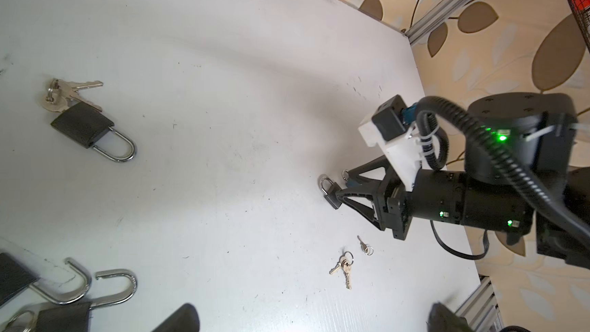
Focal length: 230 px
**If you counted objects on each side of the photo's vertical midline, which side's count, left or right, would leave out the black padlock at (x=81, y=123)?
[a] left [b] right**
b

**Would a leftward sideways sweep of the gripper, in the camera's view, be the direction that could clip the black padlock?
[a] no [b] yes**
b

